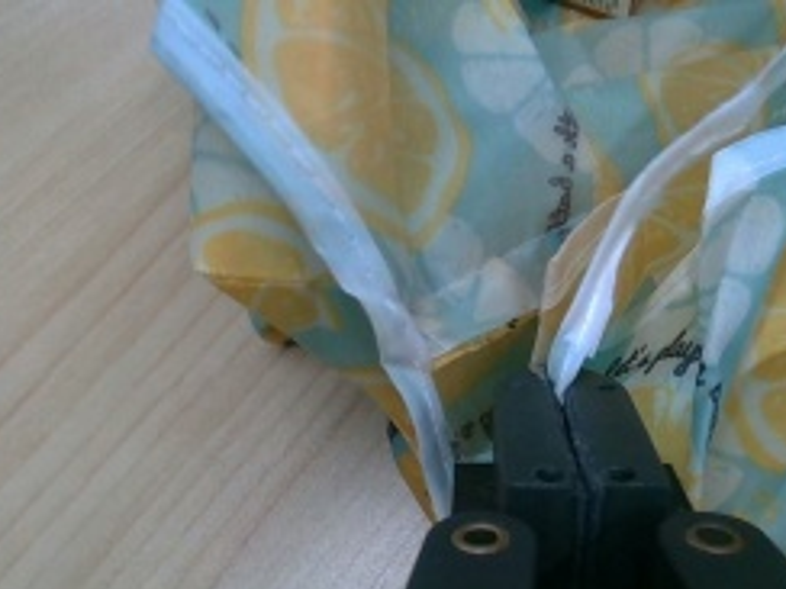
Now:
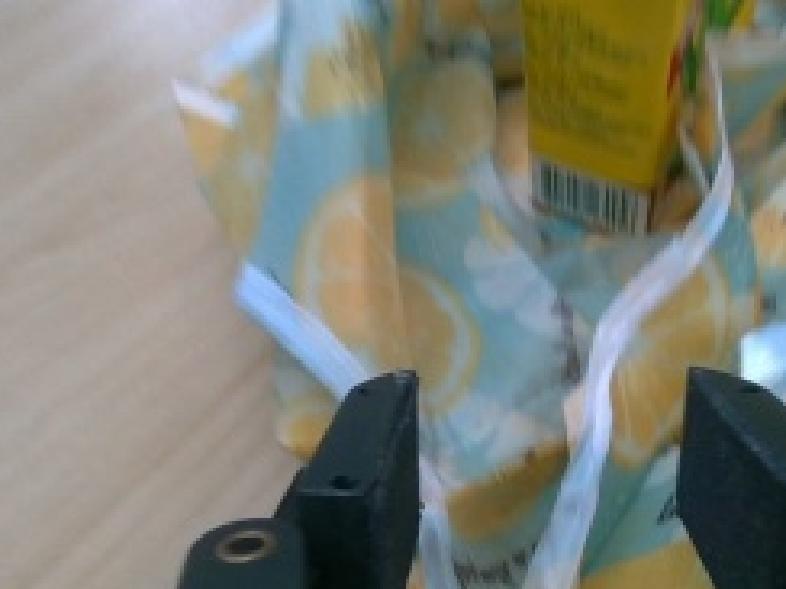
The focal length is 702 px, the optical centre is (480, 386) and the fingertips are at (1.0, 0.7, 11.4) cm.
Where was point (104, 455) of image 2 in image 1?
[3, 286]
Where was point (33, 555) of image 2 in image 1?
out of view
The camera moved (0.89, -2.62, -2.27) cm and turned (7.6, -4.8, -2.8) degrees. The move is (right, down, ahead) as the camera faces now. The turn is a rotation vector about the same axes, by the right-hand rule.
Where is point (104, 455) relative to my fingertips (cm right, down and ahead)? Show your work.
Match in image 1: (3, 286)
Lens distortion: small
With the camera's turn undone = (3, 286) rotated by (-7.6, 4.8, 2.8) degrees = (92, 362)
Disparity in y = 362 - 455 = -93 px
Pixels from centre = 362 - 386 = -24 px
Depth = (focal length × move down - pixels from centre × move ahead) / disparity = (702 × (-2.62) - (-24) × (-2.27)) / (-93) = (-1839.24 - 54.48) / (-93) = -1893.72 / (-93) = 20.4 cm
Right of the camera = (x - centre x) × depth / focal length = (104 - 480) × 20.4 / 702 = -10.9 cm
Down from the camera = (y - centre y) × depth / focal length = (455 - 386) × 20.4 / 702 = 2.0 cm
Offset = (right, down, depth) - fingertips = (-10.9, 2.0, 20.4) - (1.0, 0.7, 11.4) = (-11.9, 1.3, 9.0) cm
Between the fingers? no
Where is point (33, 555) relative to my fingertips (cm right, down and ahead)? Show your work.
Match in image 1: out of view, so can't triangulate
Estimated depth ≈ 18.8 cm
Right of the camera = (x - centre x) × depth / focal length = (33 - 480) × 18.8 / 702 = -12.0 cm
Down from the camera = (y - centre y) × depth / focal length = (555 - 386) × 18.8 / 702 = 4.5 cm
Offset = (right, down, depth) - fingertips = (-12.0, 4.5, 18.8) - (1.0, 0.7, 11.4) = (-13.0, 3.8, 7.4) cm
Between the fingers? no
